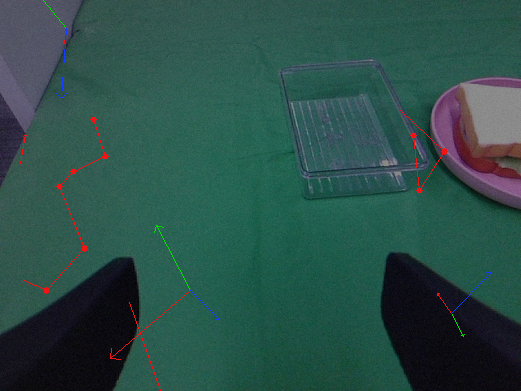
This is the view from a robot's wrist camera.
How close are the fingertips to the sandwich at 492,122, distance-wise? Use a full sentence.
From the fingertips, the distance to the sandwich at 492,122 comes to 16.7 in.
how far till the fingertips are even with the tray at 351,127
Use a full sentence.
The remaining forward travel before the fingers are even with the tray at 351,127 is 16.1 in.
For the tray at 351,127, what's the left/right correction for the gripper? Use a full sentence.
To line the gripper up with the tray at 351,127, it needs to move 5.0 in to the right.
